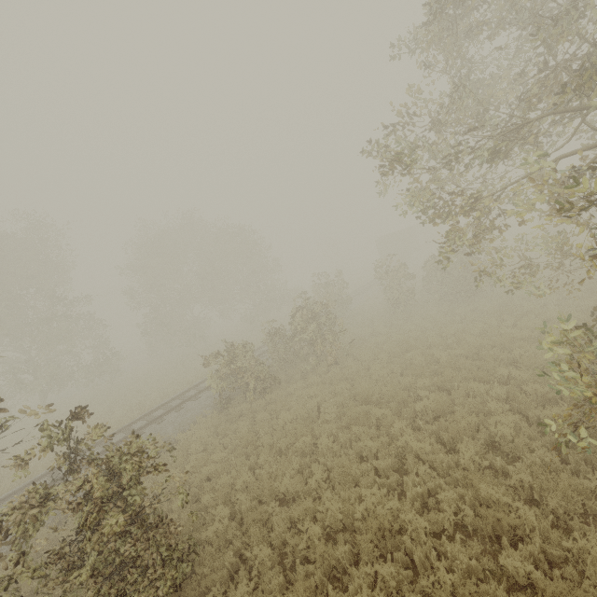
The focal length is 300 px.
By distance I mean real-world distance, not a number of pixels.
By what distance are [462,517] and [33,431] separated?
28.1 m

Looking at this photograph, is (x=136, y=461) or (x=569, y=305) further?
(x=569, y=305)

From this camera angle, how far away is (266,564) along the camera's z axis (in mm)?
6047

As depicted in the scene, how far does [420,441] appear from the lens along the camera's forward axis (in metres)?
8.27

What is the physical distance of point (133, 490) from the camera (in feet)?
17.1

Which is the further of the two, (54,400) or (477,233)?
(54,400)

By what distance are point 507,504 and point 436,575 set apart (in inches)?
72.4

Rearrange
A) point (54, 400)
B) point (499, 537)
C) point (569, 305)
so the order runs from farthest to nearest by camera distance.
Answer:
point (54, 400) → point (569, 305) → point (499, 537)

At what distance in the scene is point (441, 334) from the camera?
14.7 meters

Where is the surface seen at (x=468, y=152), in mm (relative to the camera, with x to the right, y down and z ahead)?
(4099, -3515, 7188)

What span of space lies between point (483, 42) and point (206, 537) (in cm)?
1583

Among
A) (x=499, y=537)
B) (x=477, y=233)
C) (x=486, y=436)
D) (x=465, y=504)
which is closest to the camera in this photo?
(x=499, y=537)

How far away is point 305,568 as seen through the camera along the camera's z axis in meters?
5.82

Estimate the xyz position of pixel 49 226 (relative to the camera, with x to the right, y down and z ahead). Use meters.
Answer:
(-20.64, -6.00, 24.78)

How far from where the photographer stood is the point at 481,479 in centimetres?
611

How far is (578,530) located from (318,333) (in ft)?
37.6

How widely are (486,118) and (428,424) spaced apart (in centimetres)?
867

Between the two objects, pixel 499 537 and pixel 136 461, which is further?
pixel 499 537

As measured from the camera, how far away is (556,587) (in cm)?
431

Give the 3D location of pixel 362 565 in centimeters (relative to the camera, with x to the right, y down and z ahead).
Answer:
(114, 478, 534)

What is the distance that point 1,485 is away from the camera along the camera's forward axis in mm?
13961
